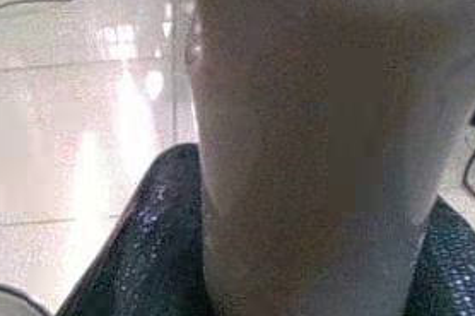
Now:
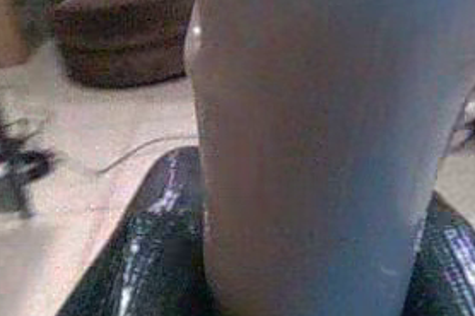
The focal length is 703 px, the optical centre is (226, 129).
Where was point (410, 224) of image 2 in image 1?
on the gripper
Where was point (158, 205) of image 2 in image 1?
on the gripper
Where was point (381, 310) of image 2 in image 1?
on the gripper
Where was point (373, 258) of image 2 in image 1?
on the gripper
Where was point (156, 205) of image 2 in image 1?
on the gripper
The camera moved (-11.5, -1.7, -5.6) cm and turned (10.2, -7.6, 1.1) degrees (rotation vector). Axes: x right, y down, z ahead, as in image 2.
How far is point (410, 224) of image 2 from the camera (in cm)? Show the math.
Match in image 1: it moves with the camera, so can't triangulate
Depth by eye ≈ 5.9 cm
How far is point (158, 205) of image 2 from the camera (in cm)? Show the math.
Match in image 1: it moves with the camera, so can't triangulate
Depth by eye ≈ 7.5 cm
